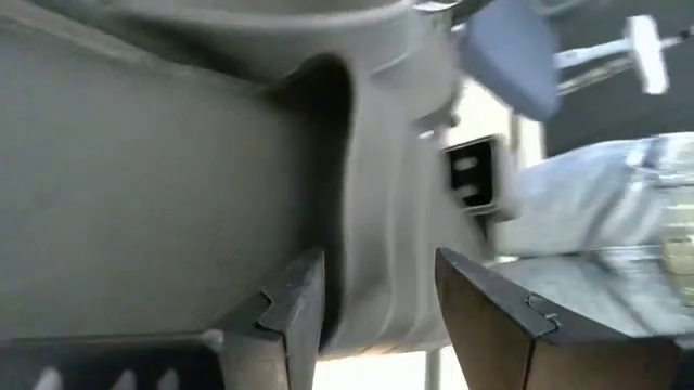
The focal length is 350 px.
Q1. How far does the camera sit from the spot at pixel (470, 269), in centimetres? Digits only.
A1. 8.8

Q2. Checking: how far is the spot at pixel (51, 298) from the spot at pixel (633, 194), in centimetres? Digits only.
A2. 65.0

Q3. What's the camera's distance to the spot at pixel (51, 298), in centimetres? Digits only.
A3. 9.0

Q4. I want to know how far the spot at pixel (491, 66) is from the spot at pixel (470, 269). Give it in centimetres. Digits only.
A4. 110.2

